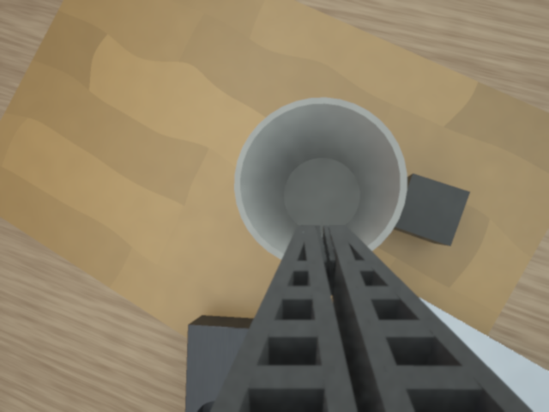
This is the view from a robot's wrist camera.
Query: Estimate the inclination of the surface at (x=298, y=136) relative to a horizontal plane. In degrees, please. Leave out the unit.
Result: 81
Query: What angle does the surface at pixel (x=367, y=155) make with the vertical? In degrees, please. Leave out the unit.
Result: 9
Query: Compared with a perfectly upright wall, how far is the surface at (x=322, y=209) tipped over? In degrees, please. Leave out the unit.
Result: 90
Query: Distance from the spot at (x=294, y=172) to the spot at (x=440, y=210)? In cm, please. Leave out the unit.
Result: 9.5
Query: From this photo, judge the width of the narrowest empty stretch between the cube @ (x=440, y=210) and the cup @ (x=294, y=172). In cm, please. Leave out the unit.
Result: 1.3
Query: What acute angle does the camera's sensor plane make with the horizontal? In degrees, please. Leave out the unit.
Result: 9
